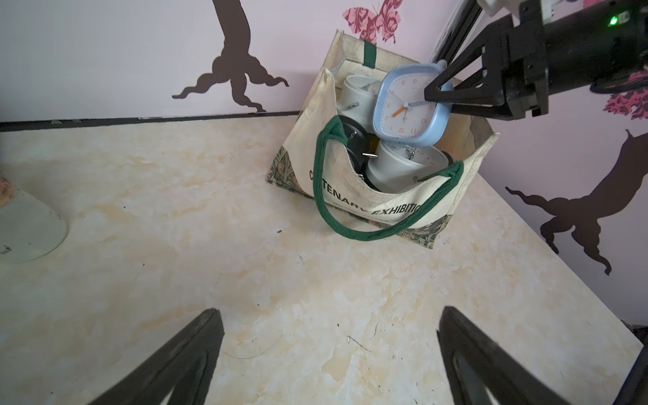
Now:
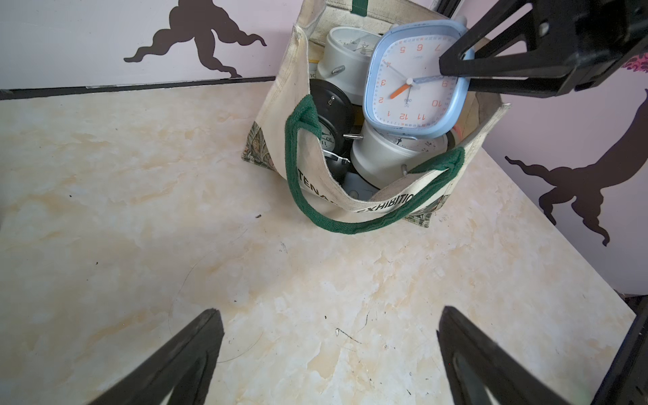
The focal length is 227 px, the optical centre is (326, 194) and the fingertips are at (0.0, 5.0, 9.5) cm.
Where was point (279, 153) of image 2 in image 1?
[306, 167]
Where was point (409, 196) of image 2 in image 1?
[417, 206]
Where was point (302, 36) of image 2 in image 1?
[330, 76]
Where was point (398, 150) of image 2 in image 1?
[409, 163]
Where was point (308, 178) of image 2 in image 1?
[331, 184]
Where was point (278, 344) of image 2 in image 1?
[295, 346]
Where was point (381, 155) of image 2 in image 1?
[394, 168]
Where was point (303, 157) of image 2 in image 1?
[329, 165]
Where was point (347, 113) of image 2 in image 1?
[363, 143]
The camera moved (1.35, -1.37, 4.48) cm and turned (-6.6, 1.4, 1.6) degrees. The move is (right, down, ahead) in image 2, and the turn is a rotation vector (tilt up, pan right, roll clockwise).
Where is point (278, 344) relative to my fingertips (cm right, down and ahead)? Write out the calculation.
In image 1: (295, 346)
Lens distortion: small
Corrected for the turn = (295, 346) rotated by (6.6, -1.4, -1.6) degrees = (295, 312)
Disparity in y = 312 - 344 = -32 px
Pixels from centre = 312 - 194 = 118 px
Depth = (focal length * move down - pixels from centre * move ahead) / disparity = (227 * (-1.37) - 118 * 4.48) / (-32) = (-310.99 - 528.64) / (-32) = -839.63 / (-32) = 26.2 cm
Right of the camera ~ -5.6 cm
Down from the camera ~ 16.4 cm
From the fingertips = (right, down, depth) - fingertips = (-5.6, 16.4, 26.2) - (0.0, 5.0, 9.5) = (-5.6, 11.4, 16.7) cm
Between the fingers? no
